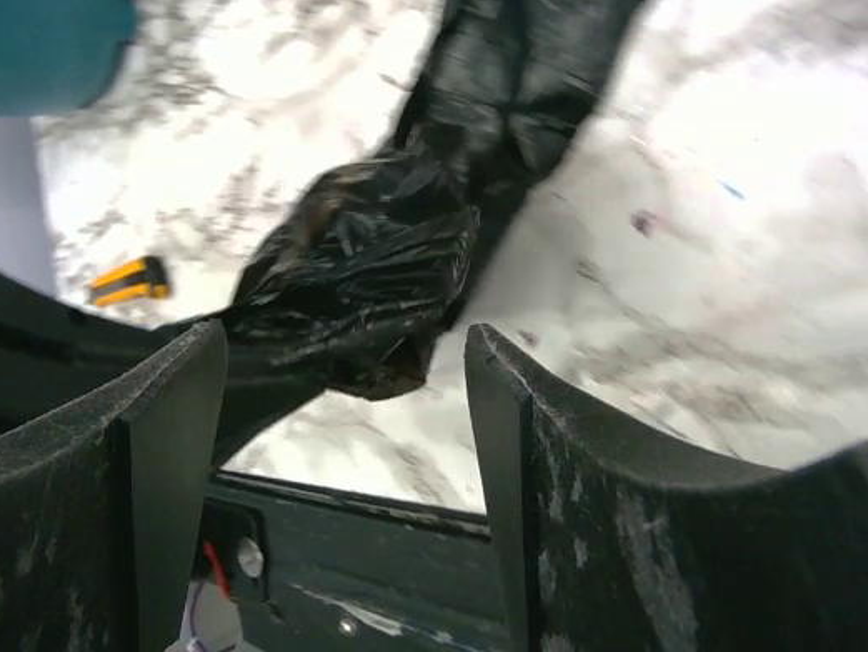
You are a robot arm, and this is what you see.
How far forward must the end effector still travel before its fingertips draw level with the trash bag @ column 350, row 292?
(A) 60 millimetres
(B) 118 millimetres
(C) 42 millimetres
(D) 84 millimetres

A

